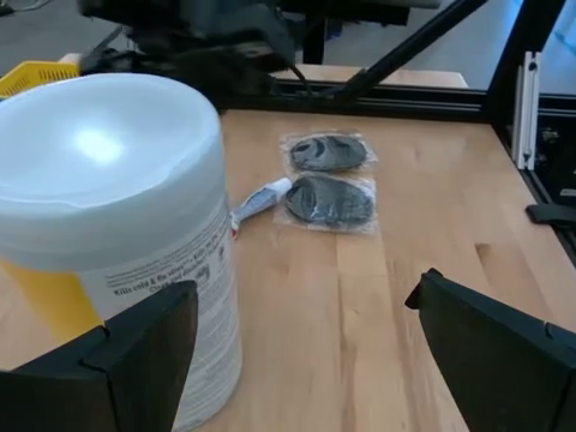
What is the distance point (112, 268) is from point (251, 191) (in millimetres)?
317

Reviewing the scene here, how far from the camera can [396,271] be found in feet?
1.23

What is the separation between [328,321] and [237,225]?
0.14 m

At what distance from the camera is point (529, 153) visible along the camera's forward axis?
0.51 m

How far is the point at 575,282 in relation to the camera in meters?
0.38

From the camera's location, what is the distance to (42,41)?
2.88 meters

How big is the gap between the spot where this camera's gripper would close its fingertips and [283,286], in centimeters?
25.2

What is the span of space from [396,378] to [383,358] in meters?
0.02

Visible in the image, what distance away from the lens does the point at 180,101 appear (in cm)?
17.0

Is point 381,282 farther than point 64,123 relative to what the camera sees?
Yes

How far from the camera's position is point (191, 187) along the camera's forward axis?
14.5 centimetres

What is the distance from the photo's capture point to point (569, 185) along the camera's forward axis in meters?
0.63

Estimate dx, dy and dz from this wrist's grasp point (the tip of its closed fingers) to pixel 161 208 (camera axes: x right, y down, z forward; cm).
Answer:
(-5.0, -2.3, 2.8)

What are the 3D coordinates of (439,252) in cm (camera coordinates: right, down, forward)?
(15.2, 3.7, 39.6)

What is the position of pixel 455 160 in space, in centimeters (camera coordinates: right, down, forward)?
(21.7, -7.3, 51.6)

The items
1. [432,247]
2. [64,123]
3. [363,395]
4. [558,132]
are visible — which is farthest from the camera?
[558,132]

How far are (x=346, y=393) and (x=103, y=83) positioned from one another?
0.852 feet

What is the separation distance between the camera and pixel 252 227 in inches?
16.14

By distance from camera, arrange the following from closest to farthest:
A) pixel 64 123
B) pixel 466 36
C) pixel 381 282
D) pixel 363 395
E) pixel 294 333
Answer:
pixel 64 123 → pixel 363 395 → pixel 294 333 → pixel 381 282 → pixel 466 36

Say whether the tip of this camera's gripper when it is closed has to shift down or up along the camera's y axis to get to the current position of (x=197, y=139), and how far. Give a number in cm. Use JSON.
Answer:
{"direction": "up", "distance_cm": 5.0}

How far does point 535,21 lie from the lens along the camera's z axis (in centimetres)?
48.7

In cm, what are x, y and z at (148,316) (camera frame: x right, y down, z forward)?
(-2.8, 2.0, 7.7)

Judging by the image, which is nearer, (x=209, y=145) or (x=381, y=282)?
(x=209, y=145)

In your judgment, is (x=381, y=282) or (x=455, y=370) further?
(x=381, y=282)

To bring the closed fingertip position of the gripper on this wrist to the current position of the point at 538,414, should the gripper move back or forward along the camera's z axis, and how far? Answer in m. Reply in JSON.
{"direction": "back", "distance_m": 0.044}

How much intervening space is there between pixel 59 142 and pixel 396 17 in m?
0.87

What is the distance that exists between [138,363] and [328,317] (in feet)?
0.93
